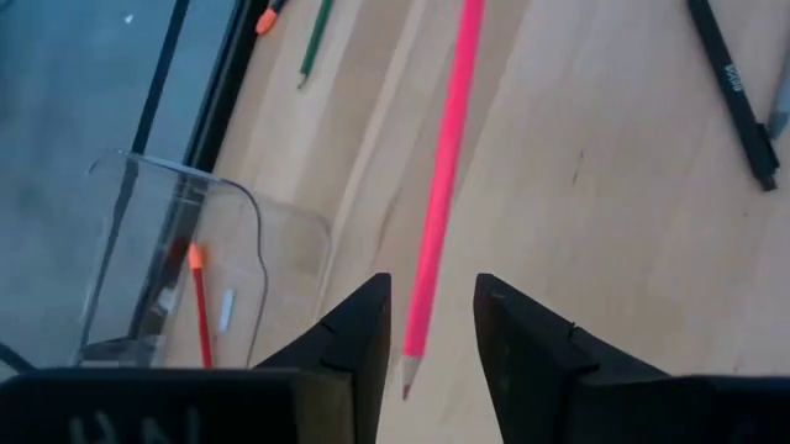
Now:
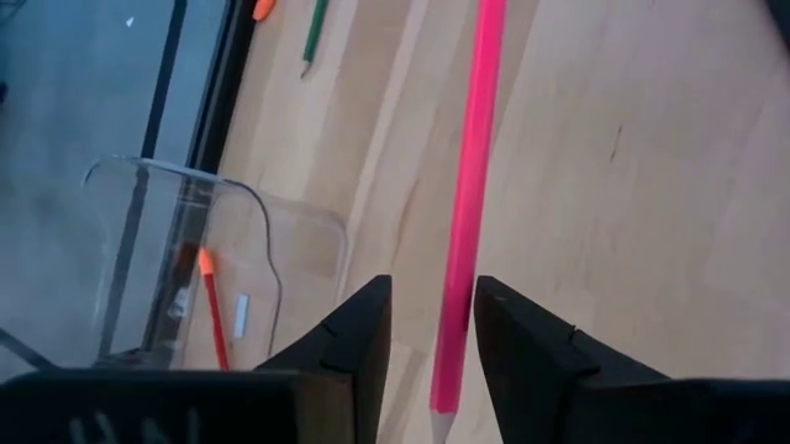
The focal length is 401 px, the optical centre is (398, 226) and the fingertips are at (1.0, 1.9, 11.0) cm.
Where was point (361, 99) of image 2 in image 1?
[352, 112]
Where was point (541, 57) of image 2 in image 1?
[516, 85]
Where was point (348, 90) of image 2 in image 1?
[341, 103]
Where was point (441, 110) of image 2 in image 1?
[425, 126]
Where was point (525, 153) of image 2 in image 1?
[497, 170]
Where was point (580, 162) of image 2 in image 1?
[545, 181]
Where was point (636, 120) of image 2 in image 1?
[595, 147]
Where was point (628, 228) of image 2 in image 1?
[585, 243]
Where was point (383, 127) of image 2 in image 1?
[371, 139]
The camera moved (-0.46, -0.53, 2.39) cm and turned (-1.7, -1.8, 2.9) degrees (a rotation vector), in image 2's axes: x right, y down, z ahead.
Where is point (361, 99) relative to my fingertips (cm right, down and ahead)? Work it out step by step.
In image 1: (352, 112)
Lens distortion: small
Without the rotation = (352, 112) rotated by (1.7, 1.8, -2.9) degrees = (358, 102)
Shift in x = 358 - 361 = -3 px, too small to triangulate
Depth ≈ 31.9 cm
Right of the camera = (x - centre x) · depth / focal length = (361 - 398) · 31.9 / 401 = -2.9 cm
Down from the camera = (y - centre y) · depth / focal length = (99 - 226) · 31.9 / 401 = -10.1 cm
From the fingertips = (right, down, depth) - fingertips = (-2.9, -10.1, 31.9) - (1.0, 1.9, 11.0) = (-3.9, -12.0, 20.9) cm
Is that point where the fingertips would close? no
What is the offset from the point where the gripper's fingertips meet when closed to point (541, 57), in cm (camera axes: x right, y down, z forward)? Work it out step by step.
In image 1: (516, 85)
Lens distortion: small
Without the rotation = (516, 85) rotated by (1.7, 1.8, -2.9) degrees = (523, 64)
Shift in x = 523 - 541 = -18 px
Pixels from centre = 523 - 398 = 125 px
Depth = (focal length · move right - pixels from centre · move ahead) / shift = (401 · (-0.46) - 125 · 2.39) / (-18) = (-184.46 - 298.75) / (-18) = -483.21 / (-18) = 26.8 cm
Right of the camera = (x - centre x) · depth / focal length = (541 - 398) · 26.8 / 401 = 9.6 cm
Down from the camera = (y - centre y) · depth / focal length = (57 - 226) · 26.8 / 401 = -11.3 cm
From the fingertips = (right, down, depth) - fingertips = (9.6, -11.3, 26.8) - (1.0, 1.9, 11.0) = (8.6, -13.2, 15.8) cm
Is that point where the fingertips would close? no
